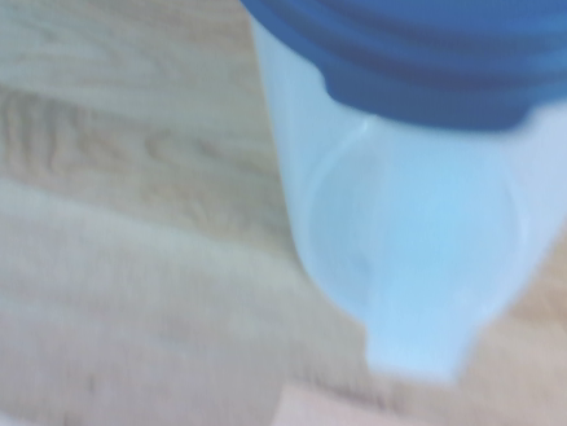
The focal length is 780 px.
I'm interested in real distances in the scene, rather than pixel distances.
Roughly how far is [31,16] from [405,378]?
10.80 inches

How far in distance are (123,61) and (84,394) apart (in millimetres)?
172

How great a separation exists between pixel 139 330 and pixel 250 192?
8.2 cm

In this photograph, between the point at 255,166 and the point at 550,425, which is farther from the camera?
the point at 255,166

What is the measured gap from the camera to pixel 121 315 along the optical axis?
35.1cm

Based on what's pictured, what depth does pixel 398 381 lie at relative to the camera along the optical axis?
0.33 metres

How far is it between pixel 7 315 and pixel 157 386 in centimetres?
7.7

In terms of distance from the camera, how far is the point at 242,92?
398 millimetres

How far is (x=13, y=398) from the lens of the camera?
0.34 m

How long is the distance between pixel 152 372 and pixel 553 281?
179 mm

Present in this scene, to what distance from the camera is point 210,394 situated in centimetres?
33.4

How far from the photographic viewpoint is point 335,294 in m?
0.35

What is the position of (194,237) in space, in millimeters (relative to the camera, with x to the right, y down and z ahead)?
(-41, 11, 365)

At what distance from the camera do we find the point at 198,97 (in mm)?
398

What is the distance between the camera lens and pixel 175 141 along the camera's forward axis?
38.8 cm

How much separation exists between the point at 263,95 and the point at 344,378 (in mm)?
148

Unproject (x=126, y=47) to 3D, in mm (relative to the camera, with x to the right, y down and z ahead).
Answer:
(-83, -88, 414)

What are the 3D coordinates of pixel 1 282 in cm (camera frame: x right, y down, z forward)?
(-12.7, 3.2, 36.1)

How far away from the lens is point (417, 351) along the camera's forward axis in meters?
0.34
